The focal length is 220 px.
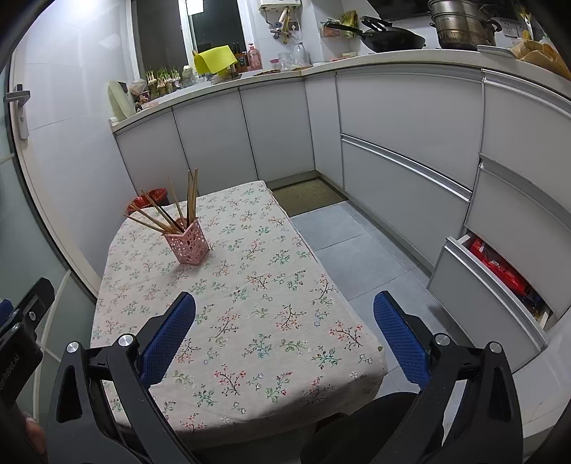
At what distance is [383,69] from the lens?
0.547m

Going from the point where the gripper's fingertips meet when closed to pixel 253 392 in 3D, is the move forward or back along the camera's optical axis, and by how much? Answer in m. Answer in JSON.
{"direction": "forward", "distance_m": 0.135}

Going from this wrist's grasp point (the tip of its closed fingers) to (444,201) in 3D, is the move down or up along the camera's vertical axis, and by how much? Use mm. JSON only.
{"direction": "up", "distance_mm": 134}

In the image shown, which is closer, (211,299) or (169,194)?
(211,299)

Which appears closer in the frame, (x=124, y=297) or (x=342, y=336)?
(x=342, y=336)

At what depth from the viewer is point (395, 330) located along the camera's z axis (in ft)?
0.284

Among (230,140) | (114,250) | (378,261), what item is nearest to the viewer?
(114,250)

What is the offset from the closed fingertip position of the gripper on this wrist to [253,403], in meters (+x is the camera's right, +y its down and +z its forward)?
(-0.049, 0.213, 0.120)

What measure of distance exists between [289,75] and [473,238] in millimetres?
1258

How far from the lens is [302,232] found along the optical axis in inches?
43.39

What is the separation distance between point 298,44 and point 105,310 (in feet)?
6.747

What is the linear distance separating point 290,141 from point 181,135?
2.252 feet

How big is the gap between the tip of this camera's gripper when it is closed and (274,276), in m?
0.337

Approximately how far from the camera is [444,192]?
0.532m

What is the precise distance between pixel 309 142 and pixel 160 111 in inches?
38.33

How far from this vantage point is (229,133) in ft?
3.926

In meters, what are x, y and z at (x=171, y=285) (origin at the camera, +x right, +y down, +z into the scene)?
(-0.286, 0.129, 0.483)

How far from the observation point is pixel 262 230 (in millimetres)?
606

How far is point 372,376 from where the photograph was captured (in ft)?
0.868

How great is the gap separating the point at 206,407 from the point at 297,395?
0.144 m

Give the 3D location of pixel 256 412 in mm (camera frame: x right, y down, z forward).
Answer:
(-43, 258, 238)

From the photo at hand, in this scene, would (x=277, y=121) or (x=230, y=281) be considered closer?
(x=230, y=281)

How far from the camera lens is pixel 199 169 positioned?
1254 mm

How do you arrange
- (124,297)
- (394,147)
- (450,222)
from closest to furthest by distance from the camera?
(124,297) → (450,222) → (394,147)

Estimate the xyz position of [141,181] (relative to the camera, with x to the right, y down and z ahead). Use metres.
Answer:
(-0.919, -0.330, 1.154)

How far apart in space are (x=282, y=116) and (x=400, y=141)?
2.708 feet

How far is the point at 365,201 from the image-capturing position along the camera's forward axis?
1030mm
